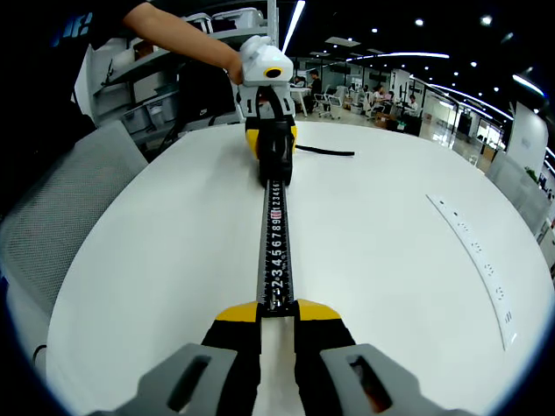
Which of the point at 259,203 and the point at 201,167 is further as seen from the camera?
the point at 201,167

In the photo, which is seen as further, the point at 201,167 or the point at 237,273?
the point at 201,167

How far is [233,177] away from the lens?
28.6cm

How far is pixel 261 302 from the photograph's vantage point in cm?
12.1

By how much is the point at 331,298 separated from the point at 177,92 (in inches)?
64.18

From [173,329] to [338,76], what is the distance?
6.448 m

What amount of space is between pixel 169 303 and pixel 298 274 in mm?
118

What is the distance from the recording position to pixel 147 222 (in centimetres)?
20.9

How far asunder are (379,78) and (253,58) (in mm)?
6553

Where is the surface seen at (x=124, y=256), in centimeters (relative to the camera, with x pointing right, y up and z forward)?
(-18.6, -5.6, 16.2)

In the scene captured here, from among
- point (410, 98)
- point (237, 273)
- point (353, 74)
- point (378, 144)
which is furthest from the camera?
point (353, 74)

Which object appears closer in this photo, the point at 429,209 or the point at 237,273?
the point at 237,273

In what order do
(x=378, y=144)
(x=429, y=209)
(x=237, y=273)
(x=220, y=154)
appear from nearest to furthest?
(x=237, y=273) < (x=429, y=209) < (x=220, y=154) < (x=378, y=144)

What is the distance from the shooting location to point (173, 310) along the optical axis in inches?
4.79

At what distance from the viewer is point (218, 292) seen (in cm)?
13.9

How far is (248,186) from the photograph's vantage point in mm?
262

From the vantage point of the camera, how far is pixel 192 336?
0.348 feet

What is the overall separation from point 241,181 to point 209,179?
0.187 ft

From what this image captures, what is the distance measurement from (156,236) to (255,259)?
0.128 metres

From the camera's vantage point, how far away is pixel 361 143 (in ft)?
1.400

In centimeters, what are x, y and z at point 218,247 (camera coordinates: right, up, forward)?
(-5.9, -3.9, 17.7)

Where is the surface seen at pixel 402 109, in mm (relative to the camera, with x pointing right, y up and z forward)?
(3251, 2622, 3540)

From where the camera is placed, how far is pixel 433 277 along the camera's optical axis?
132mm
